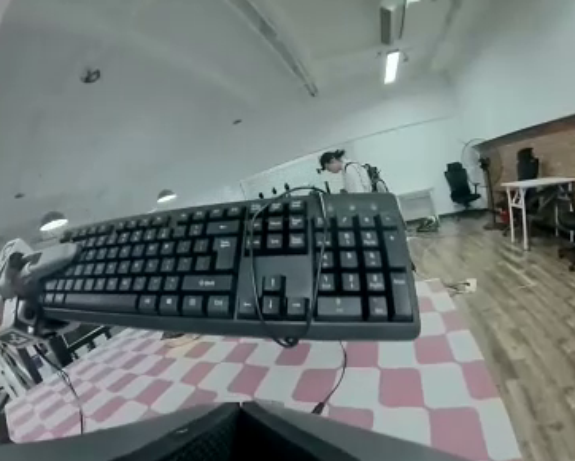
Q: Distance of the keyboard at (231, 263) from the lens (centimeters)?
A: approximately 20.1 centimeters
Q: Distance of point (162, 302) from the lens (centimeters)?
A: approximately 18.8 centimeters
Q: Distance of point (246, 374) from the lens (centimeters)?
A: approximately 42.4 centimeters
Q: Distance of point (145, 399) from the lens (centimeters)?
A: approximately 37.4 centimeters
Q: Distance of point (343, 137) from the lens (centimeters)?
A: approximately 593.8 centimeters
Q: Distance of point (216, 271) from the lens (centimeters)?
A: approximately 20.0 centimeters
